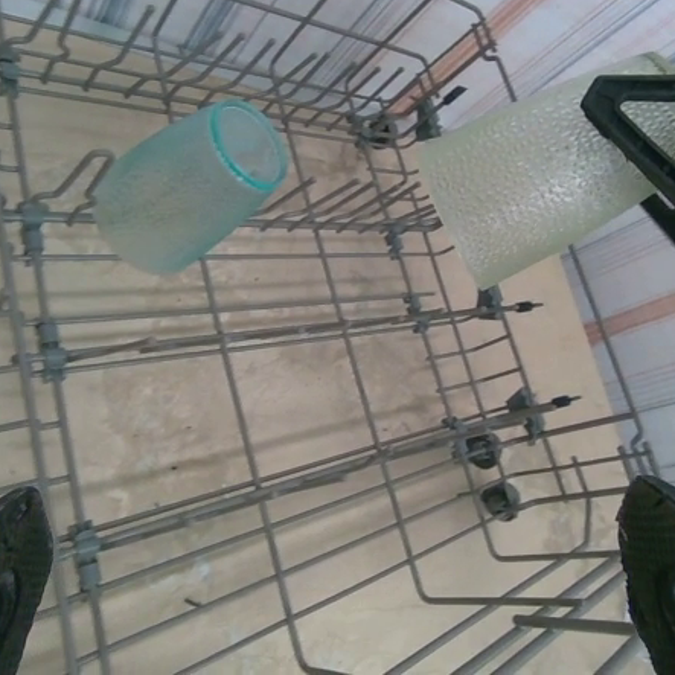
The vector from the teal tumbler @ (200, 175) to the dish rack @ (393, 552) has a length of 32.0 cm.
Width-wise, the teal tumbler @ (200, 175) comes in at 6.7 cm.
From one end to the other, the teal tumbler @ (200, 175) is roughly 11.8 cm.
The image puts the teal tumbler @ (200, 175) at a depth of 31.2 cm.
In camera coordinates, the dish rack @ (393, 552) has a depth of 45.8 cm.
